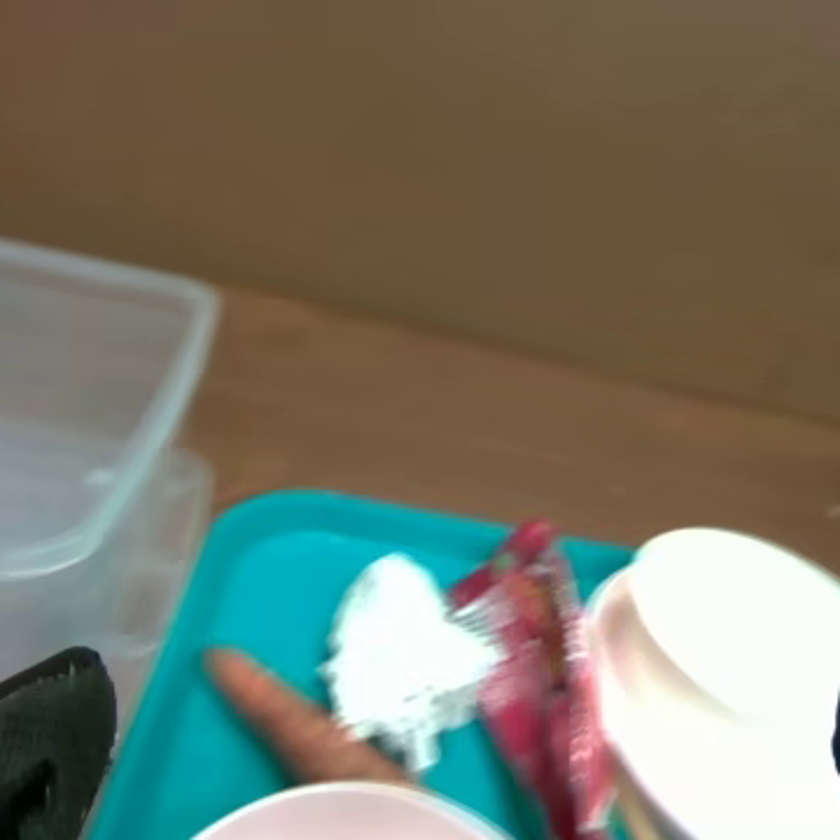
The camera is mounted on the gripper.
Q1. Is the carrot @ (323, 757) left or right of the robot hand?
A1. left

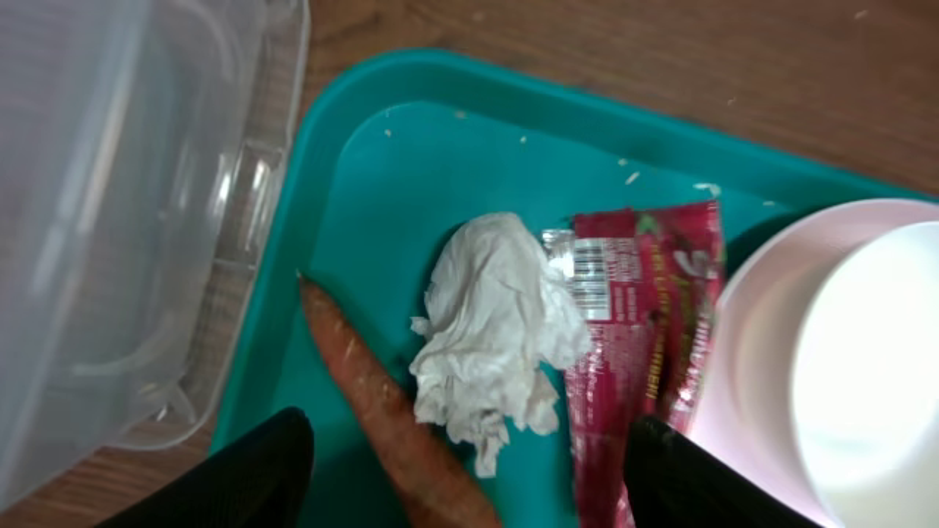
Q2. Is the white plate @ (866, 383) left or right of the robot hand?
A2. right

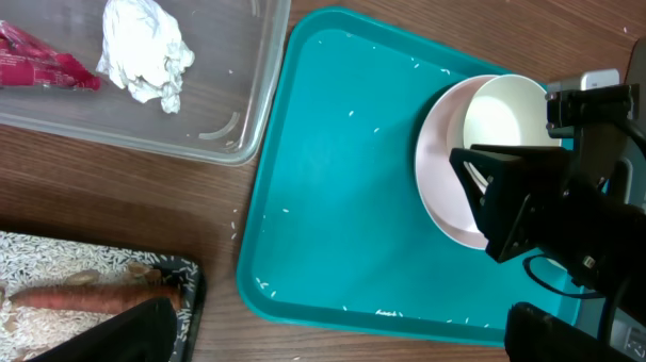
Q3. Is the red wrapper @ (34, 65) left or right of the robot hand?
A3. left

